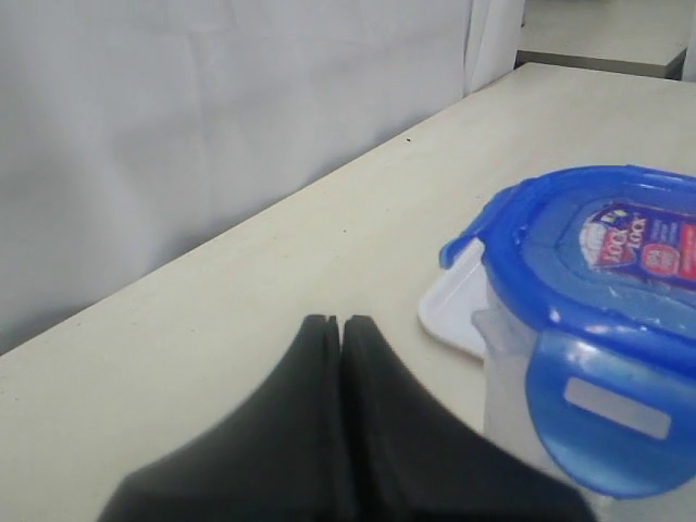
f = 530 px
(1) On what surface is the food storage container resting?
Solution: A pale tabletop
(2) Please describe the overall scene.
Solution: A clear plastic container with a blue locking lid stands on a pale, cream-coloured surface, with a flat white object partly hidden behind it. A light grey, fabric-like panel runs along the far edge of the surface. The dark tips of a gripper extend into view from the bottom of the image.
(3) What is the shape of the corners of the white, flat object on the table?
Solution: Rounded
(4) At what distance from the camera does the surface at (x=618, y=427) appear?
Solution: approximately 105 millimetres
